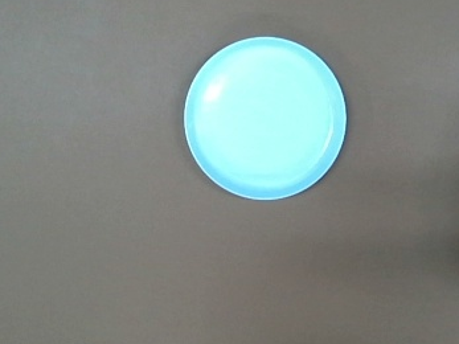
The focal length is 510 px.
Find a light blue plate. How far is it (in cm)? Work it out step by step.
Location: (265, 111)
Edges: (265, 37), (265, 199)
Size in the image = 199 − 37 = 162 px
Actual size ≈ 18.5 cm
Depth = focal length × actual size / size in the image = 510 × 18.5 / 162 = 58.2 cm
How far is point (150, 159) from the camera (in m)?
0.61
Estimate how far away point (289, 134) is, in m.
0.60
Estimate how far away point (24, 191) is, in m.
0.61
